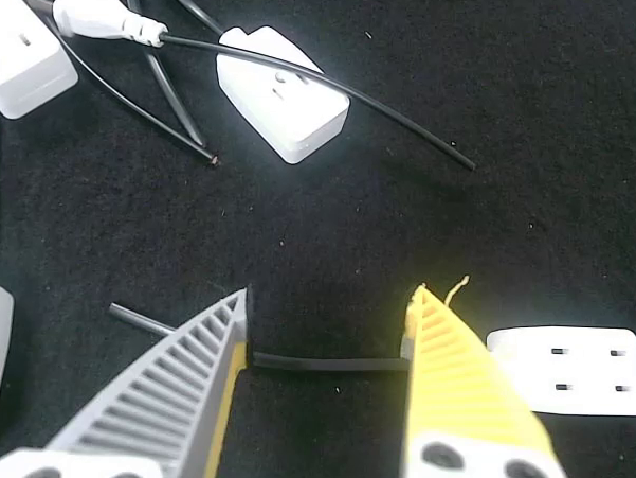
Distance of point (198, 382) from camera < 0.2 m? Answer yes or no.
yes

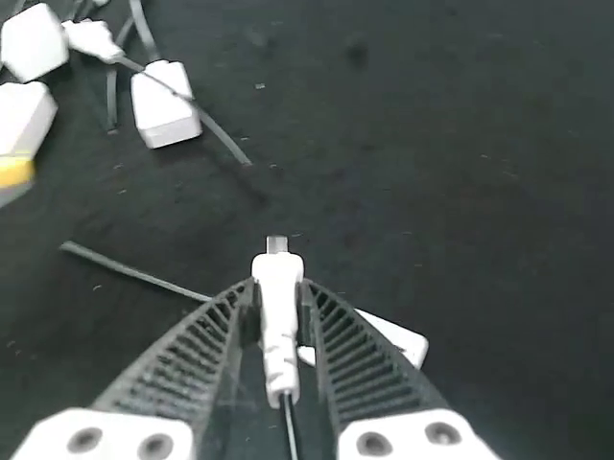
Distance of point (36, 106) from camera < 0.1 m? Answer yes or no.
no

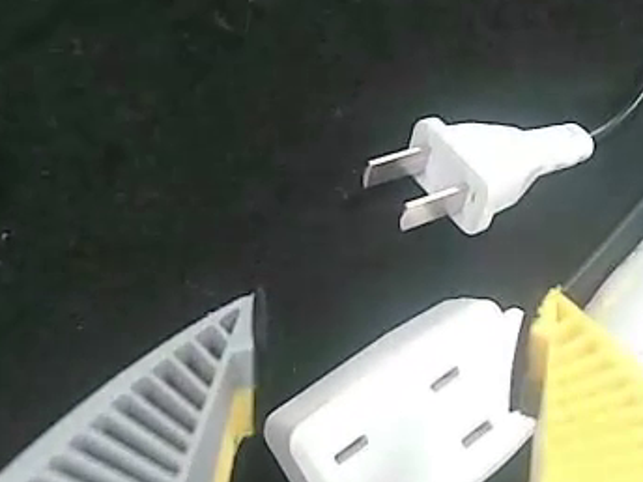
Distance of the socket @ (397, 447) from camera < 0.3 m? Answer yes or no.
yes

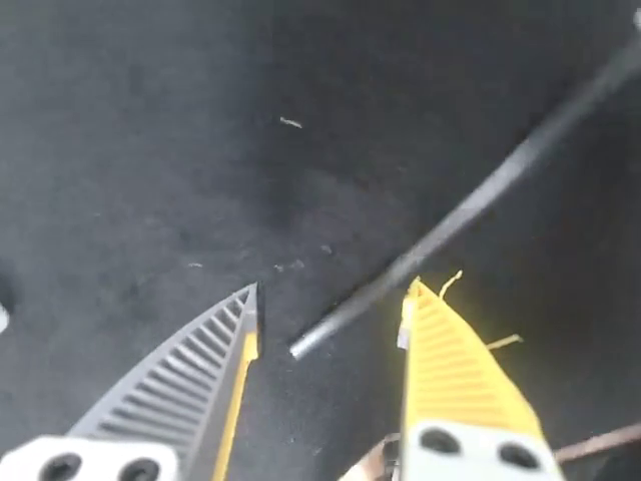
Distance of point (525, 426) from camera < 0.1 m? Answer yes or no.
yes

